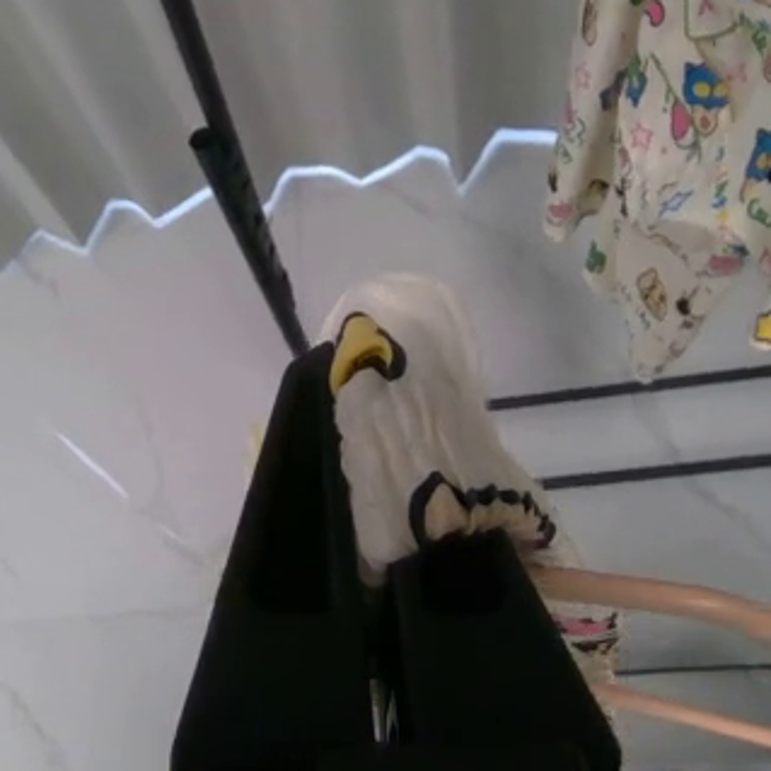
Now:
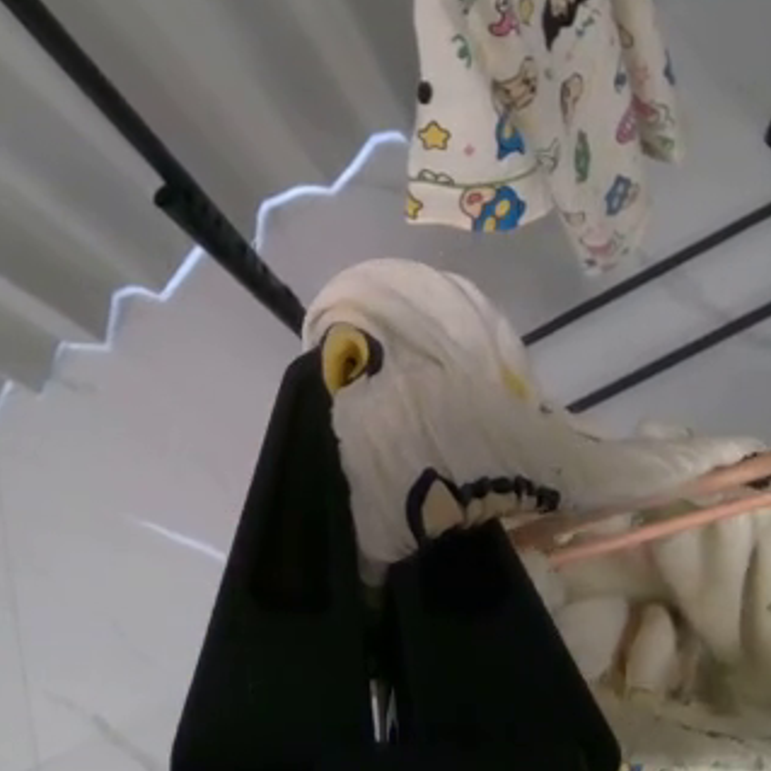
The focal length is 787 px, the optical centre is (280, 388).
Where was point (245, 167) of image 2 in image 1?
[288, 134]
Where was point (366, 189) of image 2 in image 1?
[393, 197]
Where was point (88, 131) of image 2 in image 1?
[146, 33]
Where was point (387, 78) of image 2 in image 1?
[458, 99]
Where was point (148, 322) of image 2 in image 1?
[133, 242]
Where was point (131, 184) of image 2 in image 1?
[173, 112]
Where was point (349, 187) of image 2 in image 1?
[377, 187]
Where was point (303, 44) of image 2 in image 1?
[390, 35]
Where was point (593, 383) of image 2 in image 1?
[534, 470]
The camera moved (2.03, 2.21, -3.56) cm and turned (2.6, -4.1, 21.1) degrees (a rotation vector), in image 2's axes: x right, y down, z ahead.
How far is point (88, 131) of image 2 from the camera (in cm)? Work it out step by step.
In image 1: (146, 33)
Lens distortion: small
With the camera's turn undone = (146, 33) rotated by (-2.6, 4.1, -21.1) degrees = (96, 138)
Disparity in x = 96 - 88 = 8 px, too small to triangulate
Estimated depth: about 131.8 cm
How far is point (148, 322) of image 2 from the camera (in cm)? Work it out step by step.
In image 1: (133, 242)
Lens distortion: small
With the camera's turn undone = (133, 242) rotated by (-2.6, 4.1, -21.1) degrees = (155, 331)
Disparity in y = 331 - 322 = 9 px, too small to triangulate
Estimated depth: about 162.0 cm
